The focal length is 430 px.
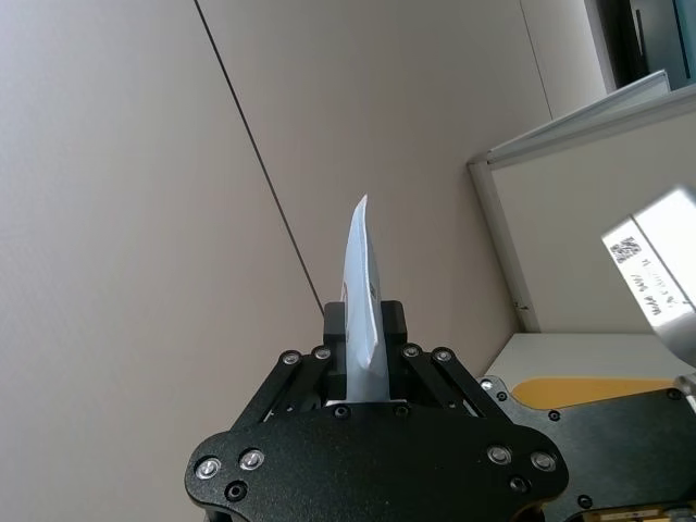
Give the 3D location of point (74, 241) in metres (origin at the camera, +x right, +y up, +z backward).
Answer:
(-0.230, 0.017, -0.358)

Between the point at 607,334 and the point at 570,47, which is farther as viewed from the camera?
the point at 570,47

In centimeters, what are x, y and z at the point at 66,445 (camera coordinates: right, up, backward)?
(-21.6, -14.2, -32.7)

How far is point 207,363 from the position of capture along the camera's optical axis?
0.42 metres

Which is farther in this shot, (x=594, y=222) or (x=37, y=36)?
(x=594, y=222)

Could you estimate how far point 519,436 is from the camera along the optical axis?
10.8cm

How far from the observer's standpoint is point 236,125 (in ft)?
1.58

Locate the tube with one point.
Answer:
(364, 273)

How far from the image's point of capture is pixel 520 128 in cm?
96.0

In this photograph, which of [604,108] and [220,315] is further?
[604,108]

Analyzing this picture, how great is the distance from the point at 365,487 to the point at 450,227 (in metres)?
0.67

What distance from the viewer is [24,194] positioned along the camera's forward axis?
33.7 cm

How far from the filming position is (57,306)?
0.34 meters

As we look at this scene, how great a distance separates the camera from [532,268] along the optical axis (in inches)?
31.07

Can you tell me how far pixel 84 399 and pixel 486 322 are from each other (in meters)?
0.64

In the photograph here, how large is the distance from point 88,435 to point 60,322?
9.3 cm

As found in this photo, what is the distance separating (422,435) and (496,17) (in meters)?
1.07

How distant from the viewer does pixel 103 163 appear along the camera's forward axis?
0.38 metres
